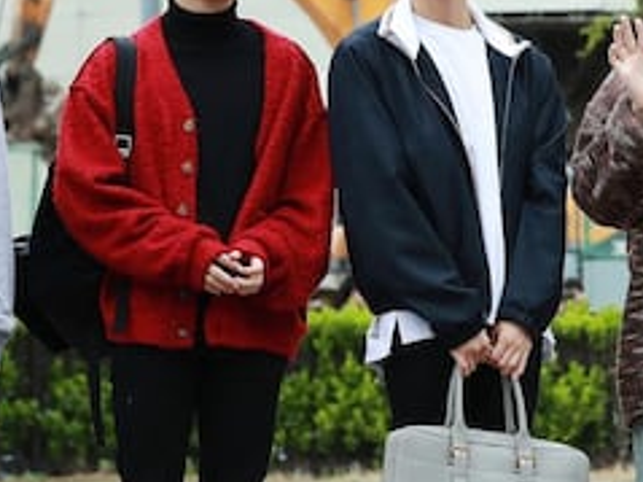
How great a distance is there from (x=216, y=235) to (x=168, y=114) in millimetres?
298

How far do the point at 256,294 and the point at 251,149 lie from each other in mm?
338

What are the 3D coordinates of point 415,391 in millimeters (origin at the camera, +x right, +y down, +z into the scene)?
(204, 327, 6541)

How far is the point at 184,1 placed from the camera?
6725 millimetres

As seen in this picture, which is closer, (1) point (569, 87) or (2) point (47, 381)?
(2) point (47, 381)

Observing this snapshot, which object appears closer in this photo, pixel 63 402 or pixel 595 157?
pixel 595 157

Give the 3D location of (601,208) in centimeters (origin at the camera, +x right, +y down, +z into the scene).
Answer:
(61, -7, 660)

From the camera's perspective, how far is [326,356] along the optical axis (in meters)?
18.2

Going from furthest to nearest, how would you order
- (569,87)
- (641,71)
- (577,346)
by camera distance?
(569,87) > (577,346) > (641,71)

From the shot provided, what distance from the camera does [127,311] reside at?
260 inches

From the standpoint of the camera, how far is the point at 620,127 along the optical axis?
255 inches

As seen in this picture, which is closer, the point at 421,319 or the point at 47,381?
the point at 421,319

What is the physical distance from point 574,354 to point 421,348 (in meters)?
11.7

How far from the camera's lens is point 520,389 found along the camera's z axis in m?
6.54

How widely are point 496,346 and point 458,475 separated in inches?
11.8

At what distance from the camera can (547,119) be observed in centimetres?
666

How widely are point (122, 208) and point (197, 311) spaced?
28cm

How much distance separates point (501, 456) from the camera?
640 centimetres

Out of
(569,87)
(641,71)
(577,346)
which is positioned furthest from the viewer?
(569,87)

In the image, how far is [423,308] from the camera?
6433mm

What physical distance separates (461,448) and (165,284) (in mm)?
743

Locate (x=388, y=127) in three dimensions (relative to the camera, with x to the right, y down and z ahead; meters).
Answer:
(0.15, -0.25, 6.56)

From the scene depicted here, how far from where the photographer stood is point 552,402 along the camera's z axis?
58.7 feet
